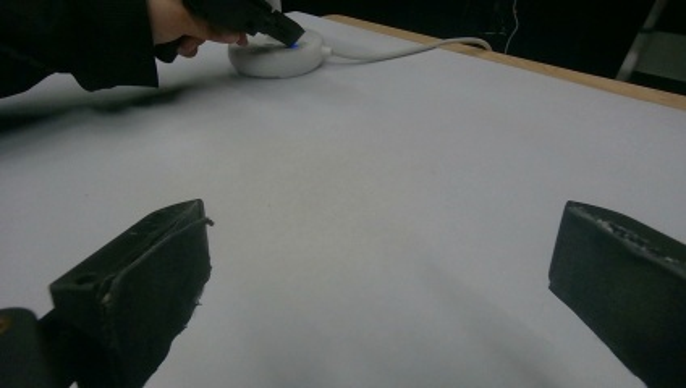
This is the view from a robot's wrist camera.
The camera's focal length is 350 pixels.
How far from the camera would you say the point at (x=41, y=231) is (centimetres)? 22.4
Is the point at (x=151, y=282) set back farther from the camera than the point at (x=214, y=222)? no
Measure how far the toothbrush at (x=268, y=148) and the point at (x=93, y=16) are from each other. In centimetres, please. not in the image
